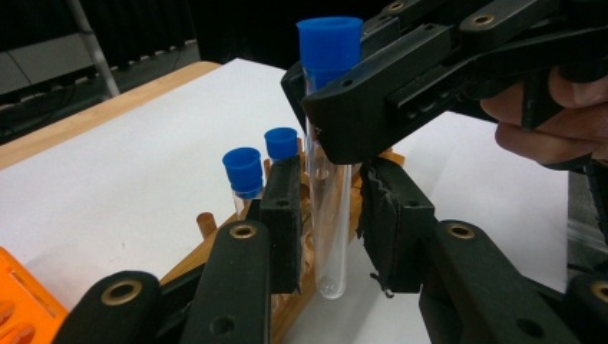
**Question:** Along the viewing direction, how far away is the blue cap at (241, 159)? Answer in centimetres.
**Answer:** About 13.5 centimetres.

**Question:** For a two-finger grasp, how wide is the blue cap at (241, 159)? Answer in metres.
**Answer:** About 0.014 metres.

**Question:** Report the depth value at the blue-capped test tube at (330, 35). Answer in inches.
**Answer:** About 2.5 inches.

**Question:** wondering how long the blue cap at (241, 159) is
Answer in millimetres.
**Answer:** About 22 millimetres.

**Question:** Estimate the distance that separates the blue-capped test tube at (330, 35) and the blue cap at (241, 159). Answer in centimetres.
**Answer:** About 8.2 centimetres.

